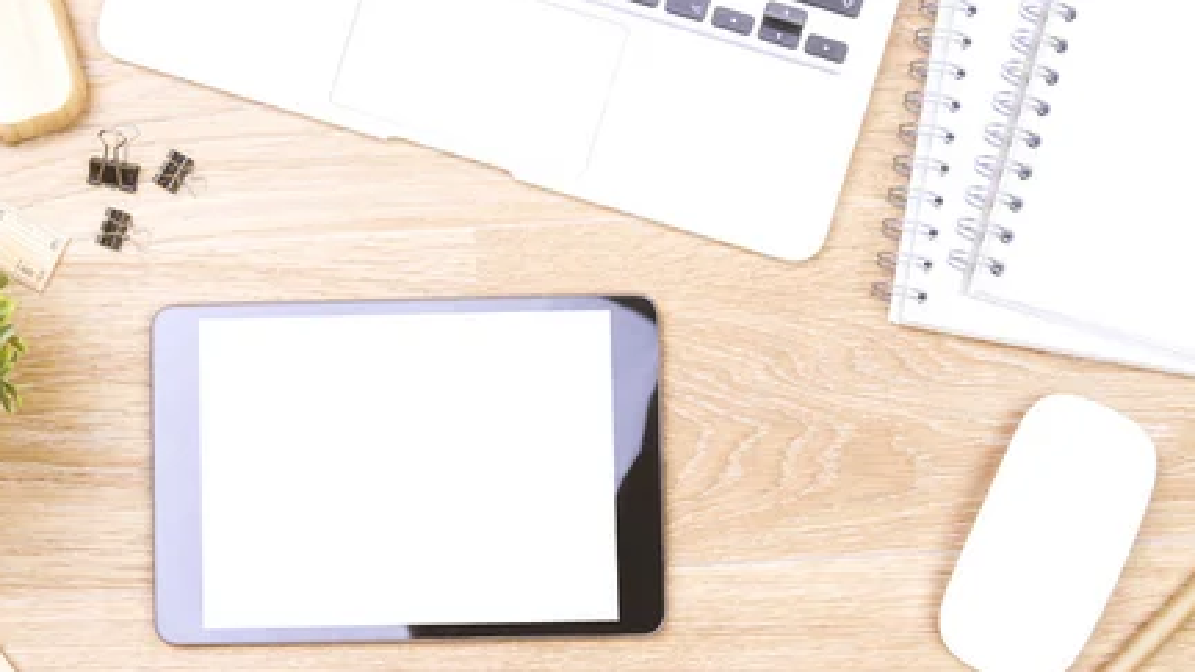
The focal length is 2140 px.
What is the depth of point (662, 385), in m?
0.852
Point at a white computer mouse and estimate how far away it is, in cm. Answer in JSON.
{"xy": [1049, 540], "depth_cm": 82.9}
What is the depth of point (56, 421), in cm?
85.1
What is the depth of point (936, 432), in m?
0.851
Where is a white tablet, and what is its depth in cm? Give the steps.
Pixel: (408, 468)
Edges: (159, 474), (656, 463)
Apparent span = sqrt((656 - 159)**2 + (474 - 463)**2) = 497 px
Physical span ~ 19.7 cm
Distance = focal length * physical span / apparent span = 2140 * 19.7 / 497 = 84.8 cm
